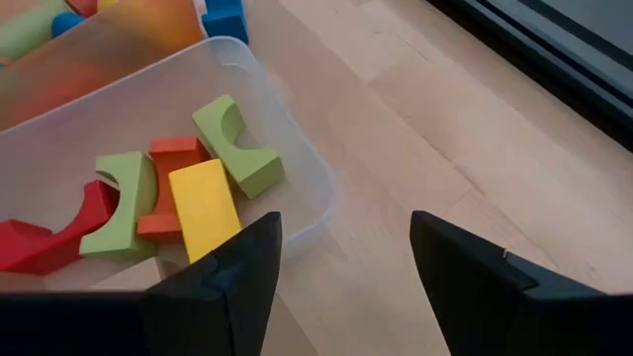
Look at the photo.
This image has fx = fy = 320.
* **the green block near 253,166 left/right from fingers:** Left: 5.0 cm.
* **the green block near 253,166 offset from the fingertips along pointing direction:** 9.0 cm.
